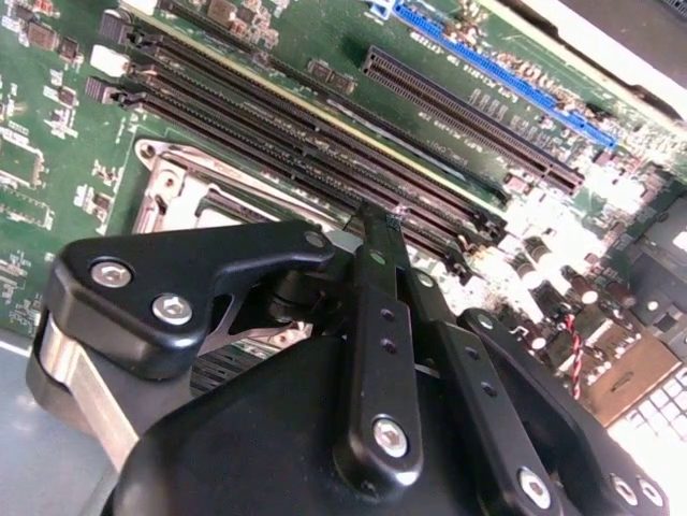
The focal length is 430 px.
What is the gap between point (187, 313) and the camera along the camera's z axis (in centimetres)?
7.2

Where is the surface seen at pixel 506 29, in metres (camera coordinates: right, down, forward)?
(0.032, -0.045, 0.083)

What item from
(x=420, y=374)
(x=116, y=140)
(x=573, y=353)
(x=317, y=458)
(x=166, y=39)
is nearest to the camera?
(x=317, y=458)

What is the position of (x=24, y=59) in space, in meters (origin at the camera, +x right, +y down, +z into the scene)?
(-0.113, -0.069, 0.149)

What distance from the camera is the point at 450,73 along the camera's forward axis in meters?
0.147

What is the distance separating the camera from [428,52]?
14.4 cm

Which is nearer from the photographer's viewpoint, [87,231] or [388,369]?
[388,369]

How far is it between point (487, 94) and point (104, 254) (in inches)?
5.22

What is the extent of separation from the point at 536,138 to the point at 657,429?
0.119m

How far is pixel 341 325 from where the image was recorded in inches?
3.78

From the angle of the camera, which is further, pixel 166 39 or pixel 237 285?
pixel 166 39

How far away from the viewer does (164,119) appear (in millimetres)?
156

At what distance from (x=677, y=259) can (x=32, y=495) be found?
259 mm

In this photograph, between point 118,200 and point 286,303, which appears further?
point 118,200

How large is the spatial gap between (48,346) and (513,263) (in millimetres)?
163

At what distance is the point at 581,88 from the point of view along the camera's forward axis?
0.311ft

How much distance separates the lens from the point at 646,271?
17.8cm

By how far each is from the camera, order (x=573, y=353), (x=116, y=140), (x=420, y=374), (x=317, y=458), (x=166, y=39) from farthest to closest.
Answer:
(x=573, y=353), (x=116, y=140), (x=166, y=39), (x=420, y=374), (x=317, y=458)

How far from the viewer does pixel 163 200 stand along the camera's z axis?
0.169 m

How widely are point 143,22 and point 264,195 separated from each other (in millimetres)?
68

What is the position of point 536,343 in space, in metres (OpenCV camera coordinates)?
(0.084, 0.038, 0.183)

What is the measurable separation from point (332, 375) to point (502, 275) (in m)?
0.127

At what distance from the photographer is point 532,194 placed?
0.536 feet
